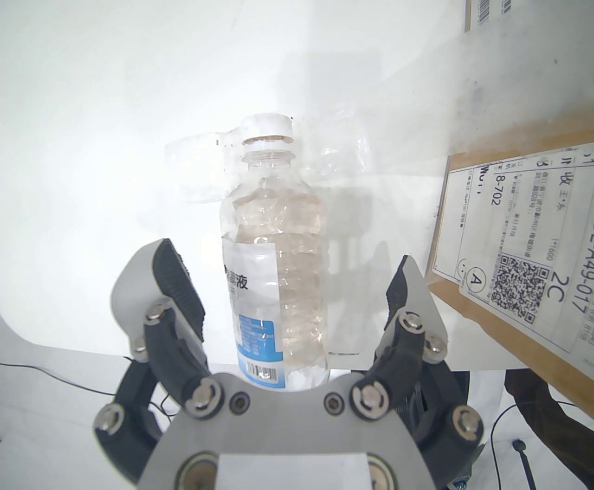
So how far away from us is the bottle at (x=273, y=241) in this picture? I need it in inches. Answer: About 4.5 in.
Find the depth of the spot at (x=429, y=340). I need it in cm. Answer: About 8.2 cm.
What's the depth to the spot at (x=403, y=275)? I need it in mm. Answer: About 111 mm.
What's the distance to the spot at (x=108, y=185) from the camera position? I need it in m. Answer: About 0.170 m.
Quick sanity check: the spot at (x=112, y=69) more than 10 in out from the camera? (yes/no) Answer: No.
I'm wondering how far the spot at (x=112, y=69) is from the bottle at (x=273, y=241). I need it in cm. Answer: About 17.8 cm.
